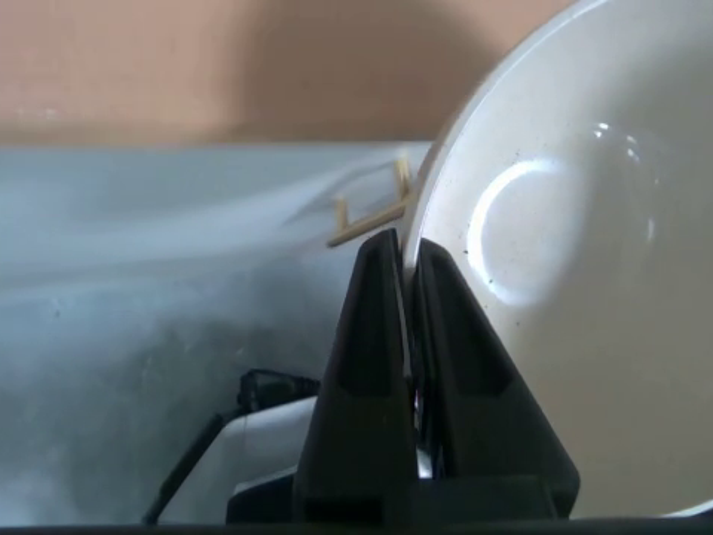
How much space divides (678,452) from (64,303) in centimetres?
82.2

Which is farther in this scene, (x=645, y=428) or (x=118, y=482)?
(x=118, y=482)

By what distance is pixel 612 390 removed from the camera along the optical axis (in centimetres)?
16.6

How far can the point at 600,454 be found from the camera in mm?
155

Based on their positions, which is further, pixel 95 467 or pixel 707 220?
pixel 95 467

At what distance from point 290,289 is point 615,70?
80.0cm

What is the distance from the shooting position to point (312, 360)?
92.9cm

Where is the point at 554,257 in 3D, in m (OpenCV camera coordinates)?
(0.070, -0.003, 0.170)

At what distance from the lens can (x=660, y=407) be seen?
0.160 m

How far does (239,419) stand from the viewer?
26.82 inches

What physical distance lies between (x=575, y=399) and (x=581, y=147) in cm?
8.6

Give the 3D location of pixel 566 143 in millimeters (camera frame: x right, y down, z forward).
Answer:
(69, -41, 157)

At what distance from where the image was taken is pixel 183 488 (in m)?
0.640

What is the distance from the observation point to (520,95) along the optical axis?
135 millimetres

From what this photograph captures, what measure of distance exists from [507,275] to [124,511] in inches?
34.09

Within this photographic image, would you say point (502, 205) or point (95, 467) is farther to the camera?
point (95, 467)

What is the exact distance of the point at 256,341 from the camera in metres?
0.887

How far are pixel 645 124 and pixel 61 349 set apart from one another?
835 mm

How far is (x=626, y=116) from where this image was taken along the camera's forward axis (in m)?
0.154

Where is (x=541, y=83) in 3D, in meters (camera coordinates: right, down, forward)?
(0.052, -0.052, 0.135)

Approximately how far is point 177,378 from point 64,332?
18.8 cm
